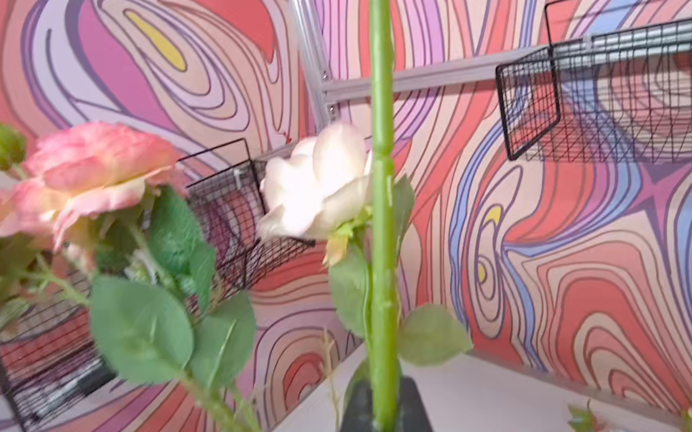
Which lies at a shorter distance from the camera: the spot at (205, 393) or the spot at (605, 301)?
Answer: The spot at (205, 393)
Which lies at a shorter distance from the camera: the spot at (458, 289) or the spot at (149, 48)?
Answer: The spot at (149, 48)
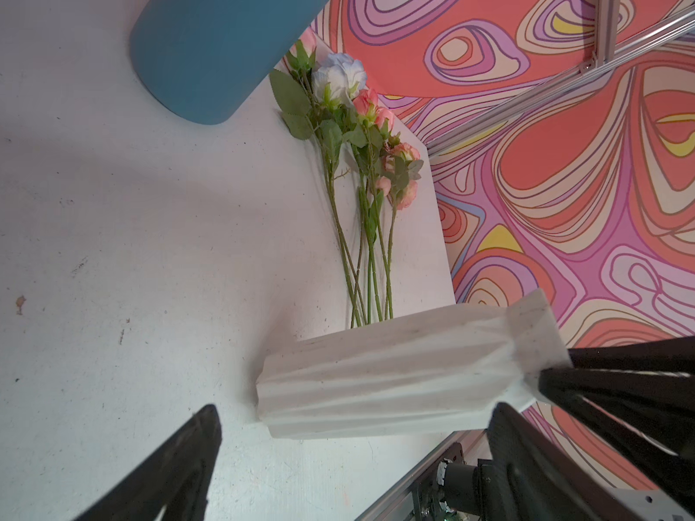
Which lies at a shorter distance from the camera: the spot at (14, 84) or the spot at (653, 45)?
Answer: The spot at (14, 84)
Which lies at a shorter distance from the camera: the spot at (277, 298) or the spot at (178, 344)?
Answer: The spot at (178, 344)
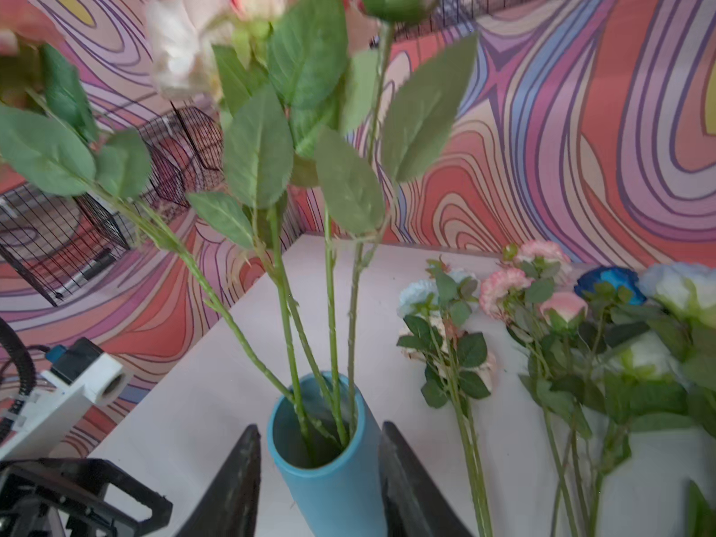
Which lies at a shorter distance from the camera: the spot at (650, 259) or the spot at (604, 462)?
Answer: The spot at (604, 462)
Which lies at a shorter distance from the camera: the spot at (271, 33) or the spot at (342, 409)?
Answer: The spot at (271, 33)
